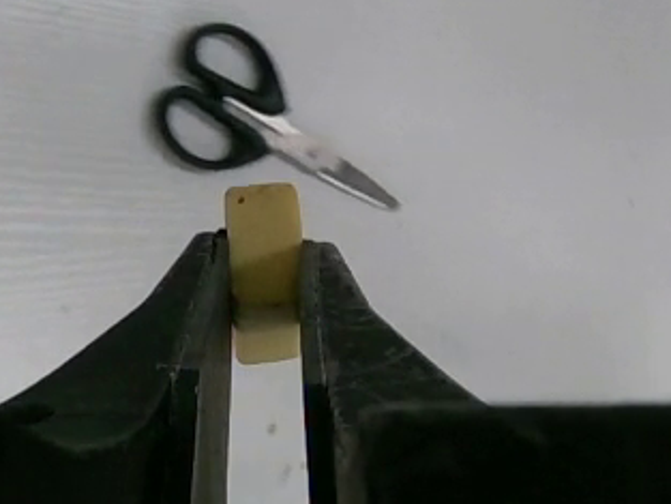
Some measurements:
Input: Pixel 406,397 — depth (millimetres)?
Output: 81
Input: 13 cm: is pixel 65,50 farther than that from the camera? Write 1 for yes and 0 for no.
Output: 1
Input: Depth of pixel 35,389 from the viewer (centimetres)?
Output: 8.5
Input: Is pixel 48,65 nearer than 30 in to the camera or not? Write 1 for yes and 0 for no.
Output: 1
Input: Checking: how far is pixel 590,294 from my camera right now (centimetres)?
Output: 60.7
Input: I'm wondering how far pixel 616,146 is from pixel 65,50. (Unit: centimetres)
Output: 41.7
